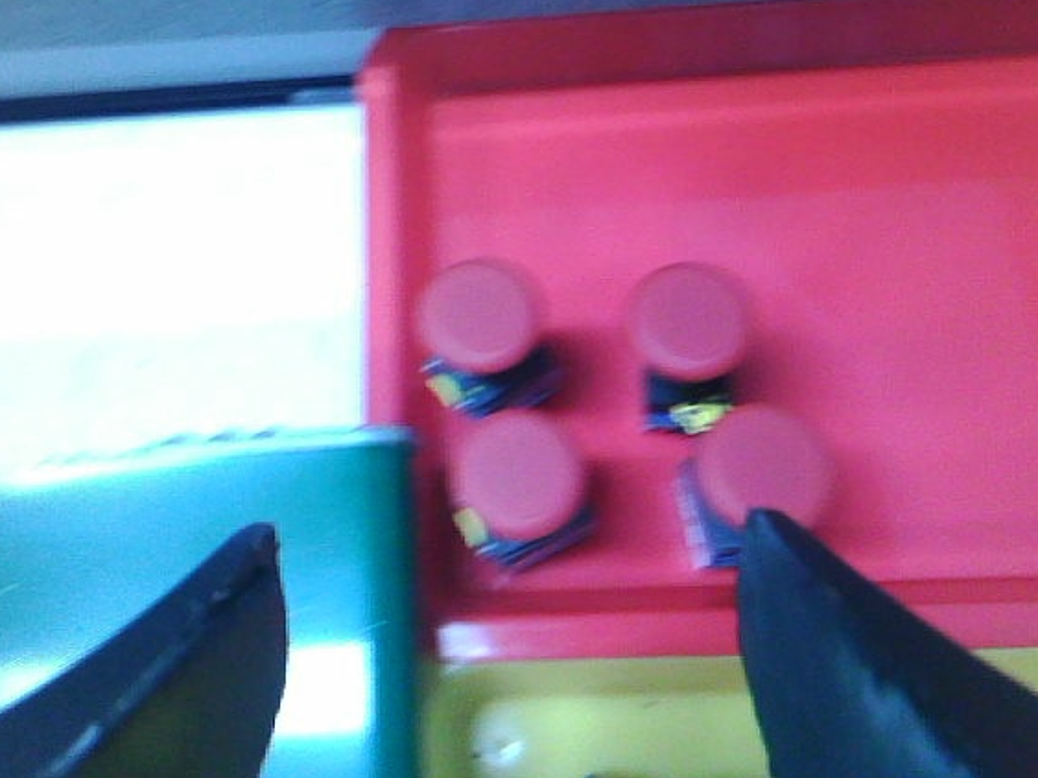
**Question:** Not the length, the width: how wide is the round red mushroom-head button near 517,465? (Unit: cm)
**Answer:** Around 3.8 centimeters, I'd say.

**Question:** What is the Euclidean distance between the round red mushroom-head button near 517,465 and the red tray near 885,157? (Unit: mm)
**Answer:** Estimated: 221 millimeters.

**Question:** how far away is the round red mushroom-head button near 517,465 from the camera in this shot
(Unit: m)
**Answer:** Approximately 0.258 meters.

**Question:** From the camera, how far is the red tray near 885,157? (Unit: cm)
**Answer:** Maybe 37.4 centimeters.

